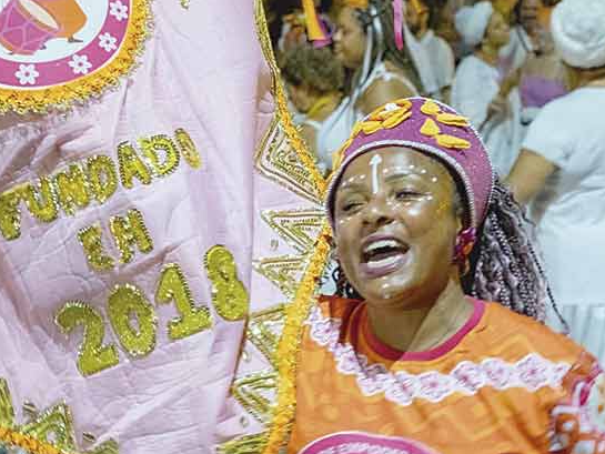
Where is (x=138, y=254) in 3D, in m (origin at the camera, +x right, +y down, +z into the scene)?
(-0.31, 0.05, 2.69)

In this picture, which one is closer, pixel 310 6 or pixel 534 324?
pixel 534 324

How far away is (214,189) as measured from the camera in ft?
8.99

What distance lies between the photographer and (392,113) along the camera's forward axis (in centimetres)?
251

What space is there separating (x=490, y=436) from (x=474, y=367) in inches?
5.0

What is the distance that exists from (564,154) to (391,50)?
5.15ft

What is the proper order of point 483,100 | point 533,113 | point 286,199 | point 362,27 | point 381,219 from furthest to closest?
1. point 483,100
2. point 533,113
3. point 362,27
4. point 286,199
5. point 381,219

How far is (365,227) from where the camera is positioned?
2402 millimetres

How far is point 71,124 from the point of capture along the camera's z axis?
2.74 metres

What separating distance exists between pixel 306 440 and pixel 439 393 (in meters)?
0.25

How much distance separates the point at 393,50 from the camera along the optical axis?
638 cm

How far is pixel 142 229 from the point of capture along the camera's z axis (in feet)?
8.83

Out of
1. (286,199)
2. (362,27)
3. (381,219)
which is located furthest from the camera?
(362,27)

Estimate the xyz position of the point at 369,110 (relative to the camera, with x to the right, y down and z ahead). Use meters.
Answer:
(0.29, -0.51, 6.06)

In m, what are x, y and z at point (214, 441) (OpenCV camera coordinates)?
(-0.16, 0.39, 2.57)

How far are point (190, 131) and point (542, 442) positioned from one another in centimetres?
93

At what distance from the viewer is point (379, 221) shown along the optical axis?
2391mm

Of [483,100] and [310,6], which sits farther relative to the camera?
[483,100]

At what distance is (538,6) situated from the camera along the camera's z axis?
11289mm

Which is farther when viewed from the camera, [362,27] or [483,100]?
[483,100]

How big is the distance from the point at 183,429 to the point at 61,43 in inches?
31.4

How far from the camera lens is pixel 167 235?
2.68 metres

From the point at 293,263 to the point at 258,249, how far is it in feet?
0.25
